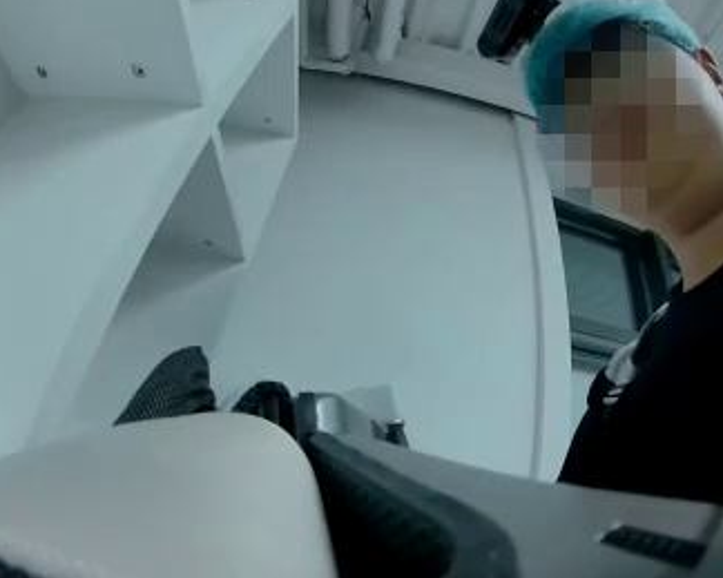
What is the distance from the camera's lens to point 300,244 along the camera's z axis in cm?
92.3

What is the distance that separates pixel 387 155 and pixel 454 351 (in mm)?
693

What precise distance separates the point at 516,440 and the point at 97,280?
0.929 m

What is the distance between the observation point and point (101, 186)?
0.676ft

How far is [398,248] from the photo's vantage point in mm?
973

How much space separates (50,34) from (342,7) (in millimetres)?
991

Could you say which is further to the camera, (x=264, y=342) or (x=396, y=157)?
(x=396, y=157)

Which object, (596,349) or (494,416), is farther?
(596,349)

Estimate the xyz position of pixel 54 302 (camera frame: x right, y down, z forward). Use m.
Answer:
(-0.199, 0.012, 0.166)

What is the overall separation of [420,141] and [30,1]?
3.958ft

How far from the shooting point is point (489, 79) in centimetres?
128.2

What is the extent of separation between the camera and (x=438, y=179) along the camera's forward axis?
112.4 cm

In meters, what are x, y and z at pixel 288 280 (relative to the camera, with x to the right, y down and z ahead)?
(-0.189, -0.023, 0.871)

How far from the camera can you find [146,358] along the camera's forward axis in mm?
414

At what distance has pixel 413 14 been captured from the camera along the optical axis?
121.8 cm

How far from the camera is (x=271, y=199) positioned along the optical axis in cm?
58.7

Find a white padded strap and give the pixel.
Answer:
(121,532)

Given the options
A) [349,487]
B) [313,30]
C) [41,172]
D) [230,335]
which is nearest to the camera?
[349,487]
